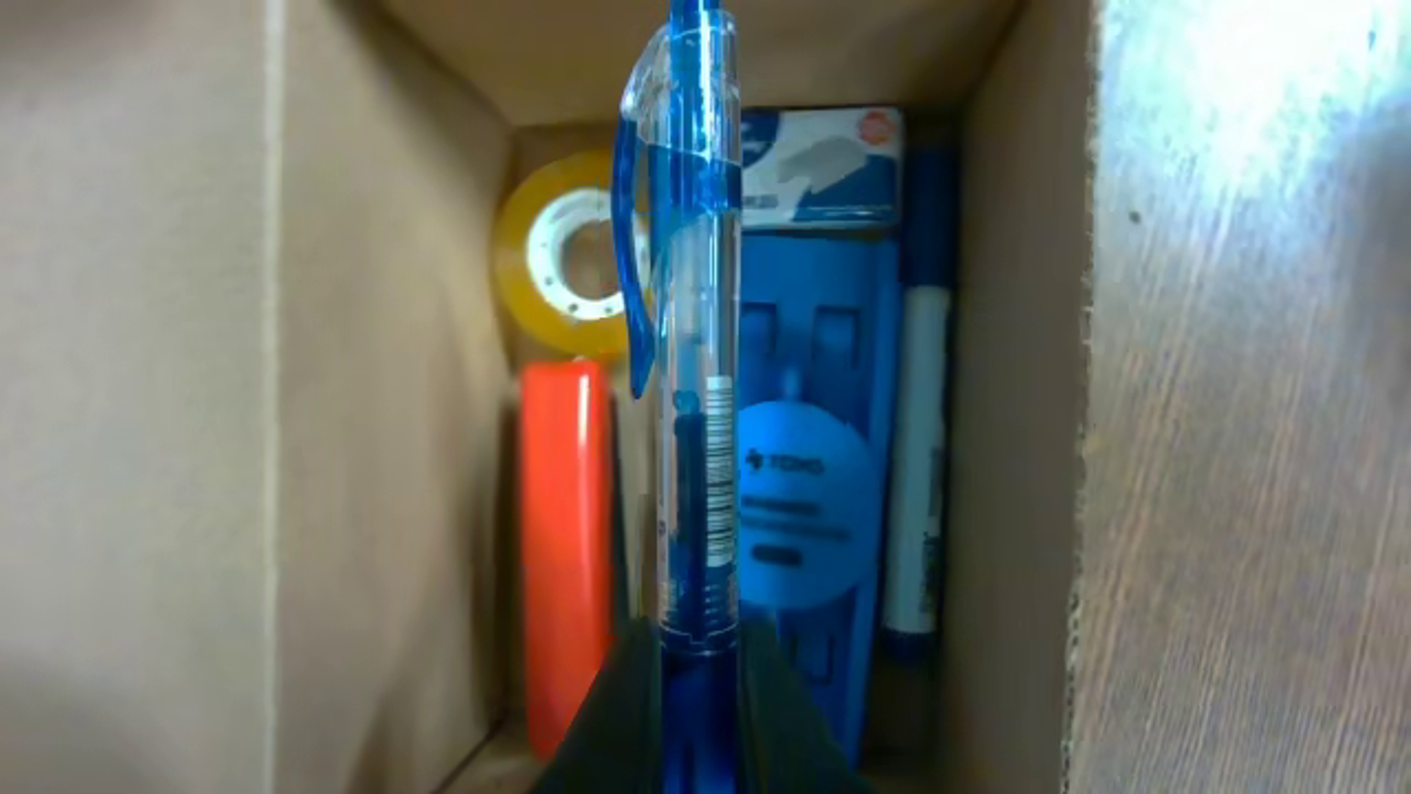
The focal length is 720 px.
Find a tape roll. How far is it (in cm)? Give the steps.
Position in the image: (561, 201)
Endpoints: (547, 166), (565, 350)
Apparent size = sqrt((565 - 547)^2 + (350 - 166)^2) = 185 px
Actual size ≈ 5.2 cm
Depth = focal length * actual size / apparent size = 720 * 5.2 / 185 = 20.2 cm
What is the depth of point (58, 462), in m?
0.14
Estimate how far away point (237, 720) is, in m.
0.13
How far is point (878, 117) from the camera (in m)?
0.19
